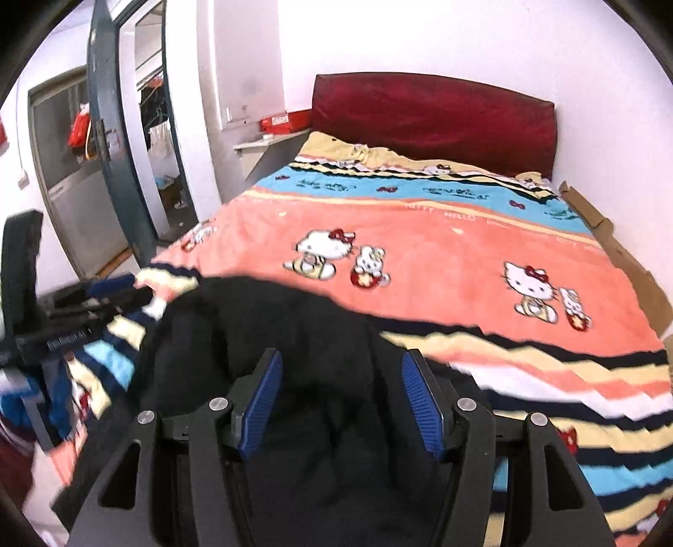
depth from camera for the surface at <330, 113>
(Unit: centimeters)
It's 130.4 cm away.

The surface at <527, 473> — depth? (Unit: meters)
I'd say 0.044 m.

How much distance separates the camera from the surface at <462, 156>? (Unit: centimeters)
I'd say 119.8 cm.

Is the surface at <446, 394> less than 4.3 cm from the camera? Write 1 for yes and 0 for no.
0

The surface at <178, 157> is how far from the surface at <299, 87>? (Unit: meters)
Just about 0.919 m.

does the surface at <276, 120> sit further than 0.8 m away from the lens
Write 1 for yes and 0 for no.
1

